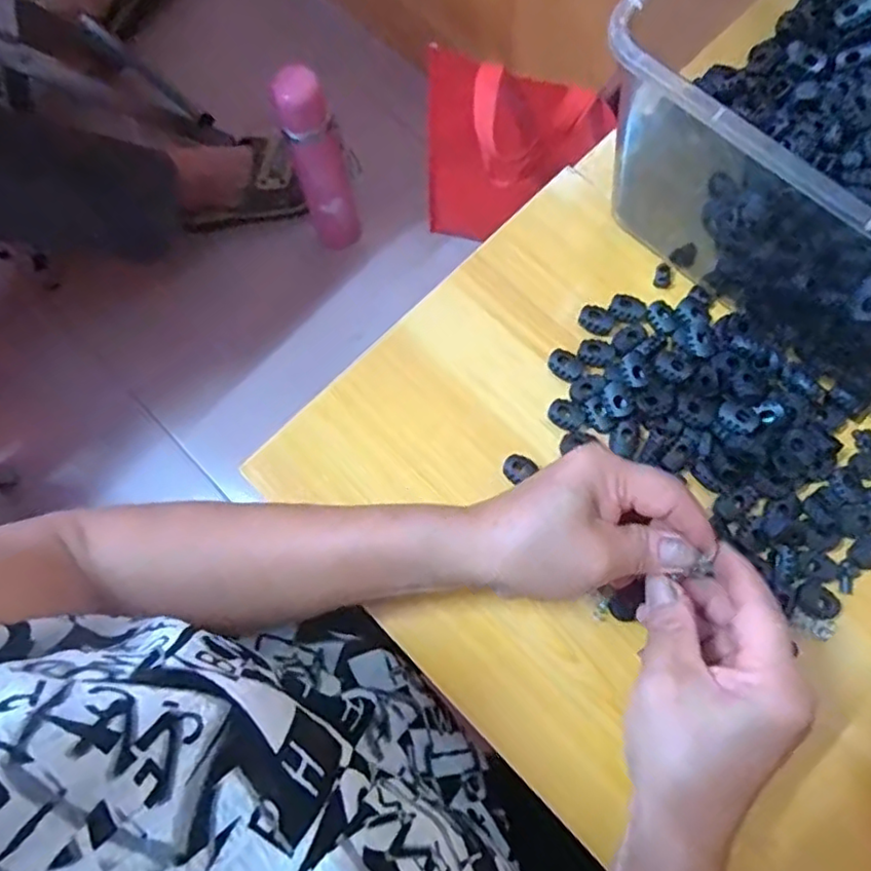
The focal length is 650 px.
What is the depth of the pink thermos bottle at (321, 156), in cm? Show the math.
Edges: (290, 65), (345, 247)
True span: about 25.8 cm
Span in pixels = sqrt((345 - 290)^2 + (247 - 65)^2) = 190 px
Distance from the camera = focal length * true span / span in pixels = 650 * 25.8 / 190 = 88.3 cm
